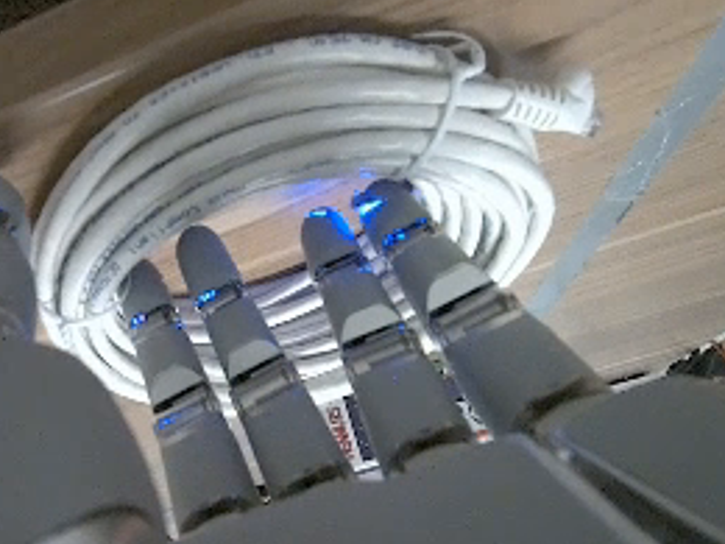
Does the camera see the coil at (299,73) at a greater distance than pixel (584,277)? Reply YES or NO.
NO.
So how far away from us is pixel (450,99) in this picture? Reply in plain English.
The estimated depth of pixel (450,99) from the camera is 15.7 centimeters.
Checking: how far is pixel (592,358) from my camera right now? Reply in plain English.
Pixel (592,358) lies at roughly 62.3 centimeters from the camera.
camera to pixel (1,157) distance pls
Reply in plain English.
The depth of pixel (1,157) is 13.6 centimeters.
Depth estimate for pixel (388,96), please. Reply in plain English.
Seen from the camera, pixel (388,96) lies at a depth of 15.0 centimeters.
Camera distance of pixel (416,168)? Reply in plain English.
Seen from the camera, pixel (416,168) lies at a depth of 15.8 centimeters.
